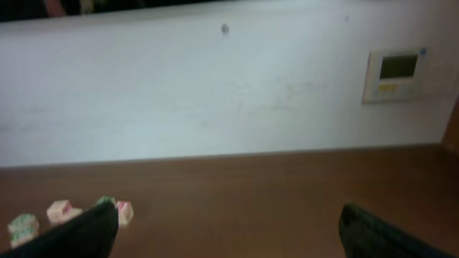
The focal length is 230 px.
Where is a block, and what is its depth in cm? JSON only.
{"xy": [123, 205], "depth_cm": 46.5}
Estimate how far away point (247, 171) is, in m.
0.59
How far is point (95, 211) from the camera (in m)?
0.08
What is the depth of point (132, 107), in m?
0.62
